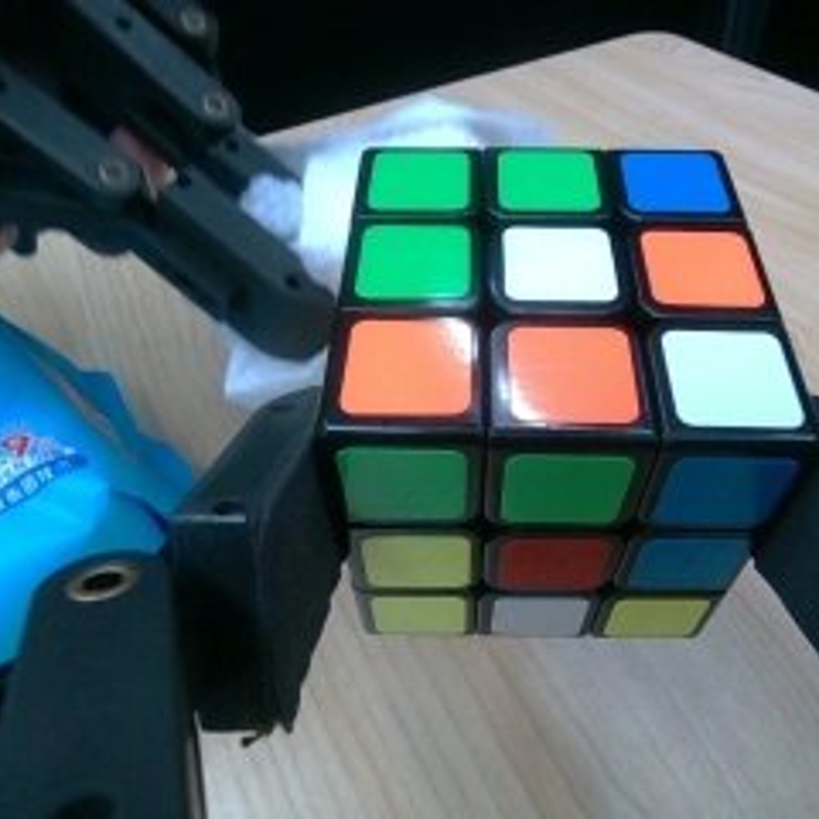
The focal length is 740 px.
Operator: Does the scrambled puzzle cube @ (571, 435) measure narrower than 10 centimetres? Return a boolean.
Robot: true
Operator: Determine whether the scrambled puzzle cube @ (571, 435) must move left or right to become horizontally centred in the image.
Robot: left
